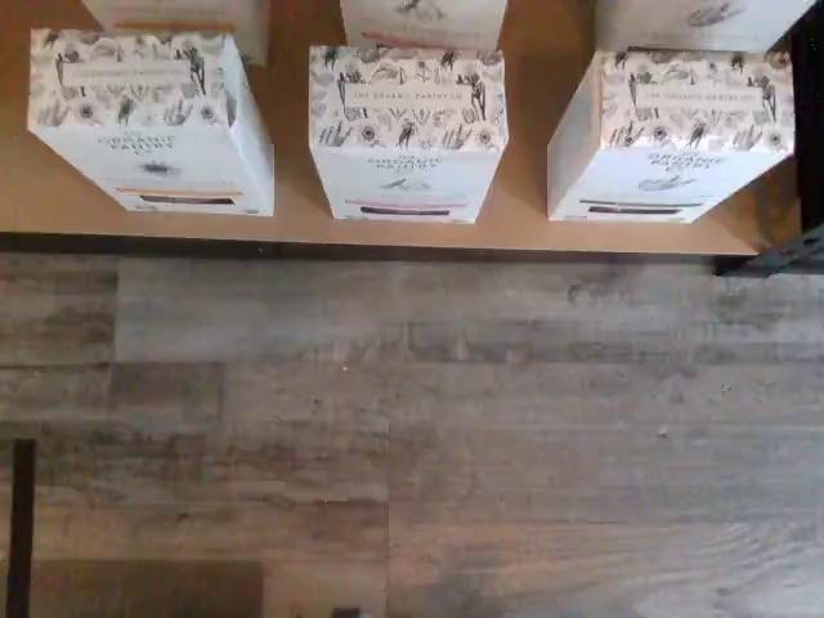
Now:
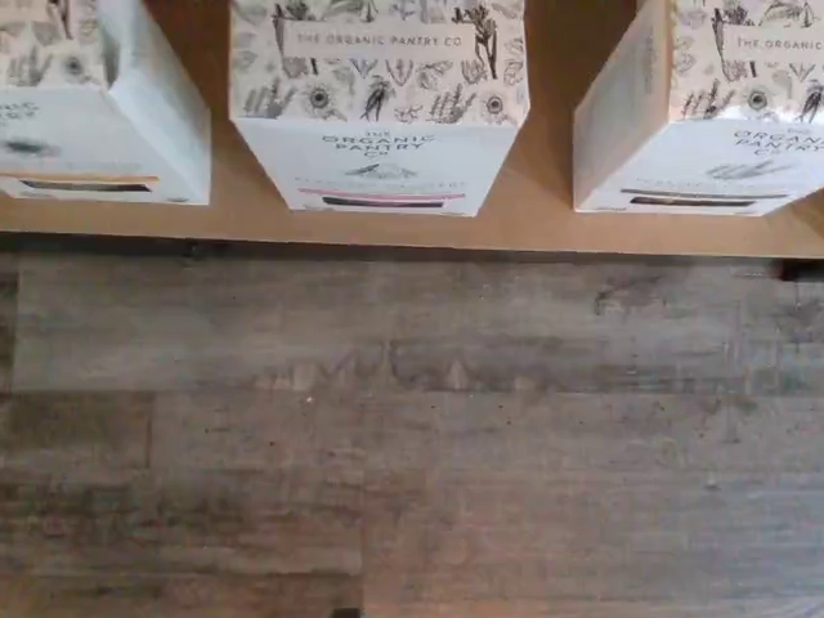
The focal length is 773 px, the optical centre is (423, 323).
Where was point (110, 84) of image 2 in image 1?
[230, 124]
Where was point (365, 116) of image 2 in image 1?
[398, 145]
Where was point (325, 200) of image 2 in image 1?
[362, 209]
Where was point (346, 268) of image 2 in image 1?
[374, 266]
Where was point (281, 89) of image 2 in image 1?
[343, 128]
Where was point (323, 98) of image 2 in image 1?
[371, 133]
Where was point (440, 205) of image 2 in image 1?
[448, 213]
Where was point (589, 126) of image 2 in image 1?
[556, 154]
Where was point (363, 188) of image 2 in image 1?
[392, 199]
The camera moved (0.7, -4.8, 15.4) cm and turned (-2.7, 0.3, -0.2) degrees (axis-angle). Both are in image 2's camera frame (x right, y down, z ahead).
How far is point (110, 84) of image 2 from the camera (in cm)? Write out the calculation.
Match in image 1: (230, 124)
Lens distortion: small
Without the rotation = (230, 124) rotated by (2.7, -0.3, 0.2) degrees = (224, 84)
Parallax in x = 224 − 110 = 114 px
Pixels from centre = 224 − 423 = -199 px
Depth = (focal length × move right − pixels from centre × move ahead) / parallax = (773 × 0.7 − (-199) × 15.4) / 114 = (541.1 − (-3064.6)) / 114 = 3605.7 / 114 = 31.6 cm
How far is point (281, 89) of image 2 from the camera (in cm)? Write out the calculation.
Match in image 1: (343, 128)
Lens distortion: small
Without the rotation = (343, 128) rotated by (2.7, -0.3, 0.2) degrees = (339, 88)
Parallax in x = 339 − 281 = 58 px
Pixels from centre = 339 − 423 = -84 px
Depth = (focal length × move right − pixels from centre × move ahead) / parallax = (773 × 0.7 − (-84) × 15.4) / 58 = (541.1 − (-1293.6)) / 58 = 1834.7 / 58 = 31.6 cm
